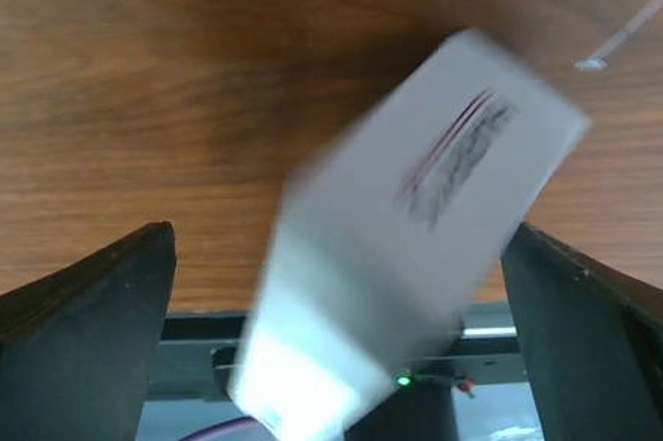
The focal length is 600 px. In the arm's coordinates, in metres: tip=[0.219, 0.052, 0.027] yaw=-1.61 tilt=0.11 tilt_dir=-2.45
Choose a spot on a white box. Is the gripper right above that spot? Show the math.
White box: at (392, 231)
Where the gripper would land: (331, 159)
Gap right in the image ≈ 0.009 m
Gap up in the image ≈ 0.042 m, ignoring height (the point only appears below the landing spot because of the viewpoint)
Image right, in the arm's axes = (cos(yaw), sin(yaw)) = (cos(-1.61), sin(-1.61)) = (-0.039, -0.999)
Image up, in the arm's axes = (-sin(yaw), cos(yaw)) = (0.999, -0.039)
Move = gap right · image right + gap up · image up = 0.009 · (-0.039, -0.999) + 0.042 · (0.999, -0.039) = (0.042, -0.011) m
Target = tip + move = (0.219, 0.052) + (0.042, -0.011) = (0.261, 0.041) m
Distance to move = √(0.042² + (-0.011)²) = 0.043 m
Lined up (within 0.02 m)? 0.043 ≥ 0.02, so no
